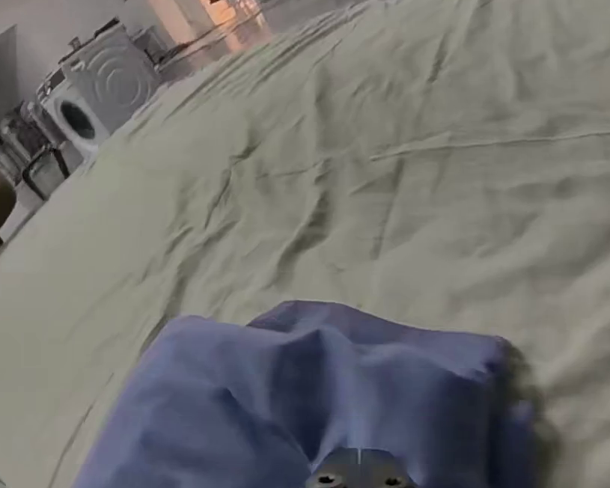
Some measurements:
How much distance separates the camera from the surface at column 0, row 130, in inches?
232.1 in
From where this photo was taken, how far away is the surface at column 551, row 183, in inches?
9.7 in
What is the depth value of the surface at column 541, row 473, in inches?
5.4 in
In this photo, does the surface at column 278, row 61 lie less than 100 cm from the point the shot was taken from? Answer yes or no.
yes
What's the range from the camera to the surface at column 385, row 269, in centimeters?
26.5 cm
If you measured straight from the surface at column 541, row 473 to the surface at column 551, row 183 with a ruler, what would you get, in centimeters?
18.6 cm
